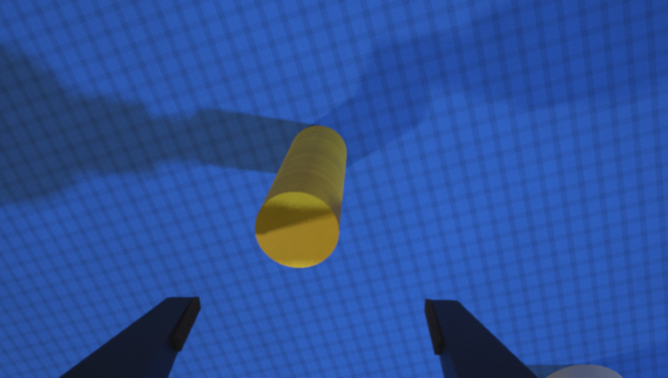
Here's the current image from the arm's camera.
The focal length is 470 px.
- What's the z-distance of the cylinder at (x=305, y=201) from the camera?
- Roughly 6.0 inches
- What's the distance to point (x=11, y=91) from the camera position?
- Roughly 9.2 inches
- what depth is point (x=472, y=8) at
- Roughly 8.2 inches
